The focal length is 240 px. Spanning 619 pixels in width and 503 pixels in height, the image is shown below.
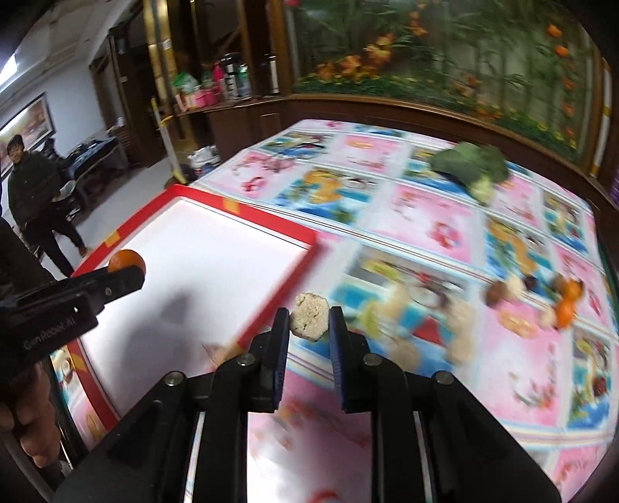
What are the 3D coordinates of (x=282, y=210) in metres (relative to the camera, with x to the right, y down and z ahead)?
(-0.031, -0.057, 0.299)

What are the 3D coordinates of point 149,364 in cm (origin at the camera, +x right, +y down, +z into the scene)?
(-13.5, 9.4, 15.6)

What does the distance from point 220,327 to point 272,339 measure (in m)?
0.114

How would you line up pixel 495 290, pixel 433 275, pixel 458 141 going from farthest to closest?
pixel 458 141 → pixel 433 275 → pixel 495 290

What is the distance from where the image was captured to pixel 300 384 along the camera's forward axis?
153 mm

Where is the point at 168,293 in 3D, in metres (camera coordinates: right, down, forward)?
(-0.139, 0.039, 0.208)

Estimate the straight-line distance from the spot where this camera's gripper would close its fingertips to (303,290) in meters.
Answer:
0.083

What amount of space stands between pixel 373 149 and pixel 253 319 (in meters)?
0.388

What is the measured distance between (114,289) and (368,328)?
0.629 ft

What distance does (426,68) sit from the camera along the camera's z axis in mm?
769

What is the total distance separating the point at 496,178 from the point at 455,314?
0.875ft

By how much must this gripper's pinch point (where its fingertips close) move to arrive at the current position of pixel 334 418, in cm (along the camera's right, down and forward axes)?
(1.8, 7.3, 0.4)

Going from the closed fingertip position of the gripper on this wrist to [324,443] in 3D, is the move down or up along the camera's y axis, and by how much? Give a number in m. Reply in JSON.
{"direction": "down", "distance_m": 0.087}

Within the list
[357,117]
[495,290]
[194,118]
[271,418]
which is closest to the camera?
[271,418]

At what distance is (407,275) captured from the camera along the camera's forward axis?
0.688 feet

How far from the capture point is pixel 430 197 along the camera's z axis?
11.72 inches

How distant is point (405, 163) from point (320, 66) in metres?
1.096

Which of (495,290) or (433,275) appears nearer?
(495,290)

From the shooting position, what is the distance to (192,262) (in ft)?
0.770

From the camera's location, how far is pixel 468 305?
0.582 ft

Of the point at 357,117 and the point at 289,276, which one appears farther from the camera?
the point at 357,117

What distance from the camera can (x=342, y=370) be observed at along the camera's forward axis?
0.072 metres

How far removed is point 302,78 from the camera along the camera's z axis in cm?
111.5

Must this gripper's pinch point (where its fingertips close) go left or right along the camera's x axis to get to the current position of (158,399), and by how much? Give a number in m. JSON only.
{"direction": "left", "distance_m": 0.044}

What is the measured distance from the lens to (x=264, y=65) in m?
1.125

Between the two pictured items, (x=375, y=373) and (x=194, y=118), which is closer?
(x=375, y=373)

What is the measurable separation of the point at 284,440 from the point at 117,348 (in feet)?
0.583
